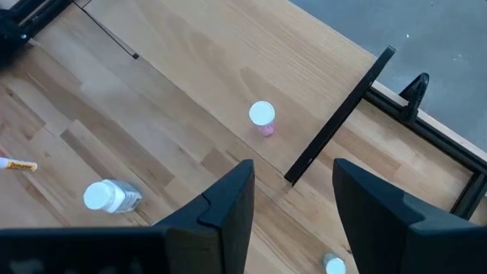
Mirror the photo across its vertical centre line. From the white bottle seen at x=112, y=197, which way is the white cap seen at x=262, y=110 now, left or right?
Left
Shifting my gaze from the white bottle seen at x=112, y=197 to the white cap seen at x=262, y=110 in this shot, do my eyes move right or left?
Right
